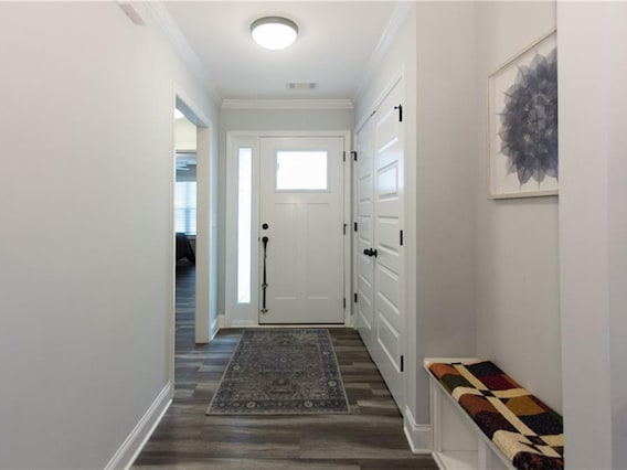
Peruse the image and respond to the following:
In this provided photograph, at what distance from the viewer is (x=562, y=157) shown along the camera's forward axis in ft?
2.74

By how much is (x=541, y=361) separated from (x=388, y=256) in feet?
3.47

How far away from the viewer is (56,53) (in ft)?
3.53

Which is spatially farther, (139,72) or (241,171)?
(241,171)

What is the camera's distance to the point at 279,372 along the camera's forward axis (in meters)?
2.45

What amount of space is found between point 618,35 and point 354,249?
2.78 meters

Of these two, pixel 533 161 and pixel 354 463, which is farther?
pixel 354 463

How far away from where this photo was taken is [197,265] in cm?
304

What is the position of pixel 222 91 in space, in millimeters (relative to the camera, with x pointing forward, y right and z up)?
(3134, -905, 1430)

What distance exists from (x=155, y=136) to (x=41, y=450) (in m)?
1.51

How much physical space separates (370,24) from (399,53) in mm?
316

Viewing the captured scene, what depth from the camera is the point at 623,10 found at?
2.36 feet

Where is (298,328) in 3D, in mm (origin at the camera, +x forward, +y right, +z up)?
(3446, -164, -1014)

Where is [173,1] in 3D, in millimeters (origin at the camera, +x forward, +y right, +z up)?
(1820, -807, 1348)

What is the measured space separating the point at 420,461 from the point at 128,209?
74.8 inches

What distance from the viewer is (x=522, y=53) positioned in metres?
1.30

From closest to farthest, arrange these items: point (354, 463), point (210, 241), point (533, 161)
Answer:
point (533, 161) < point (354, 463) < point (210, 241)

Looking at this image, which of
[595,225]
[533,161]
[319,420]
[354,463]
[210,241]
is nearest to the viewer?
[595,225]

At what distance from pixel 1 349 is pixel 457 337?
1821mm

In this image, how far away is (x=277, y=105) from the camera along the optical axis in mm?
3416

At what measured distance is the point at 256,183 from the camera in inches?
136

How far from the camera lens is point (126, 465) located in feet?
4.98

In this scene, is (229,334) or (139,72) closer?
(139,72)
